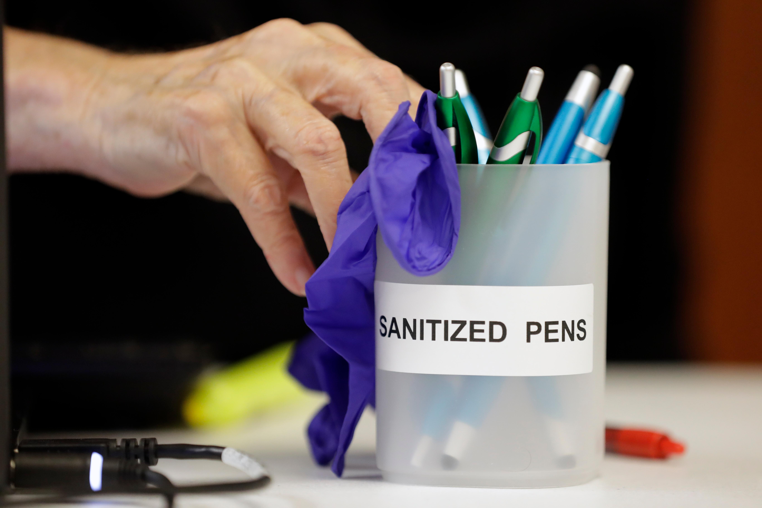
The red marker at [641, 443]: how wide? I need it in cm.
~1.0 centimetres.
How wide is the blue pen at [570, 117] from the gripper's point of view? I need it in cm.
~0.9 centimetres.
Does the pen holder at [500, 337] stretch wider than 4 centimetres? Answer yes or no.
Yes.
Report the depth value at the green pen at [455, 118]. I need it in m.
~0.367 metres.
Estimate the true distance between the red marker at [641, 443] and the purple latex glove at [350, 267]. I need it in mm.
~141 millimetres.
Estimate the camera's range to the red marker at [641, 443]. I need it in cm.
~43.5 centimetres.
